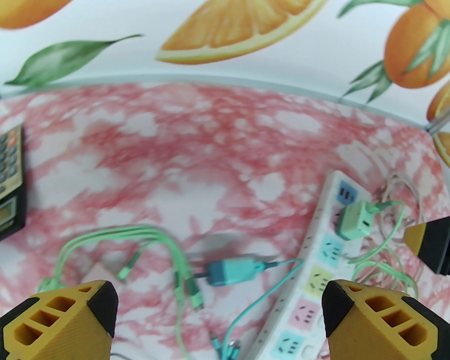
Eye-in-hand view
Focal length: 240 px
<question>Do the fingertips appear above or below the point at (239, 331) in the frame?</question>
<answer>above</answer>
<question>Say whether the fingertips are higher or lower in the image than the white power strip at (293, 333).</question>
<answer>higher</answer>
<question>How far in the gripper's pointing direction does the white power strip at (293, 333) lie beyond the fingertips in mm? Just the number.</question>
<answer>47</answer>
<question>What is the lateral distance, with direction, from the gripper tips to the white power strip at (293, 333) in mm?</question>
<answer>right by 90</answer>
